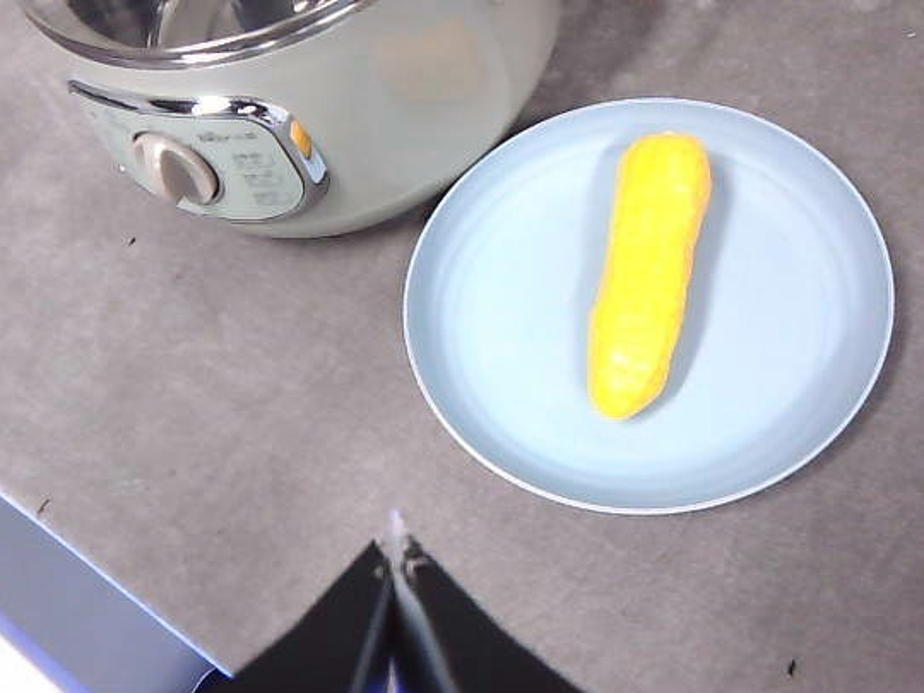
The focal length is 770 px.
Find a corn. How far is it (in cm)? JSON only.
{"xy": [649, 271], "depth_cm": 31.9}
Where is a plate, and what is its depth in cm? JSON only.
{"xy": [793, 392], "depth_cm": 32.0}
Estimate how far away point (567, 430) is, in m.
0.338
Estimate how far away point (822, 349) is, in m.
0.323
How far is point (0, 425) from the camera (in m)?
0.420
